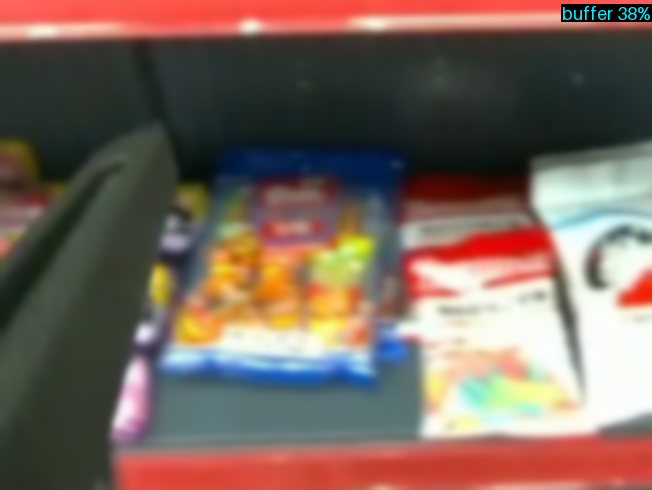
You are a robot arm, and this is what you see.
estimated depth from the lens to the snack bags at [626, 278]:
66 cm
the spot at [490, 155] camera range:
81 cm
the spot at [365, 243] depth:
73 cm
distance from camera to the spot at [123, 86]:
80 cm
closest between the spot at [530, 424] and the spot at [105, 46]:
The spot at [530, 424]
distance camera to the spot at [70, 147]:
85 cm
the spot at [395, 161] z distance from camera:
80 cm
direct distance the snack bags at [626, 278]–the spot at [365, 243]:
21 cm
